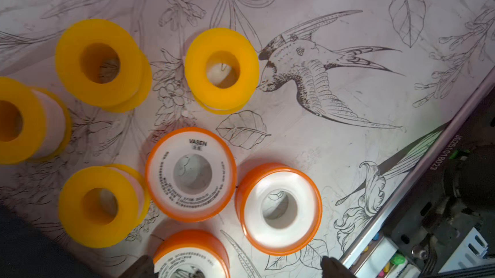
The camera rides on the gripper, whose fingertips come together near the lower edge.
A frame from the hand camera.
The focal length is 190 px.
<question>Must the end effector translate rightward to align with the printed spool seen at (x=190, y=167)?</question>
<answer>nope</answer>
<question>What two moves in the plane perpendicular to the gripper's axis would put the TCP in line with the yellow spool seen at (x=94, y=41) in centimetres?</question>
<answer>left 10.4, up 9.6</answer>
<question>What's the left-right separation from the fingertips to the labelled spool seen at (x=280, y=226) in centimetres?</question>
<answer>right 3.5</answer>
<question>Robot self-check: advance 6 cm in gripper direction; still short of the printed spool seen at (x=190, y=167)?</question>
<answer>yep</answer>
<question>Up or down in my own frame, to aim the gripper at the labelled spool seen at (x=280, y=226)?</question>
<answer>down</answer>
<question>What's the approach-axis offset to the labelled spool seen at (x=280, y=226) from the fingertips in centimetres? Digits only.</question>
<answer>6.2</answer>
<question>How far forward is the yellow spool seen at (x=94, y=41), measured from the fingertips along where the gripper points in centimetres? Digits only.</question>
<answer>9.8</answer>
